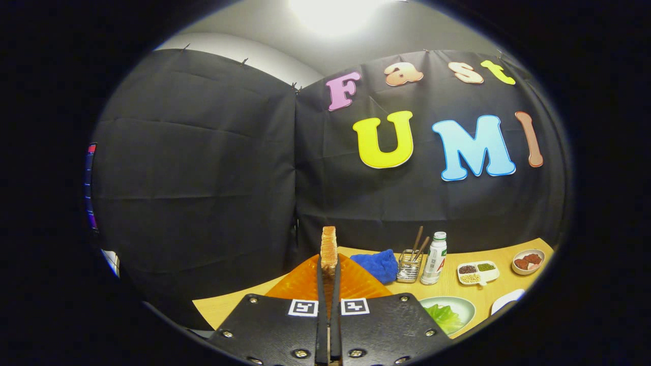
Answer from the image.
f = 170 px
depth at the orange mat at (305, 282)	0.092 m.
sensor-to-point (256, 215) distance	0.818 m.
point (296, 183) camera depth	1.063 m.
point (388, 74) distance to camera	0.662 m.
point (216, 85) depth estimate	0.558 m.
camera depth of point (337, 211)	0.865 m.
depth reading for point (337, 163)	0.868 m.
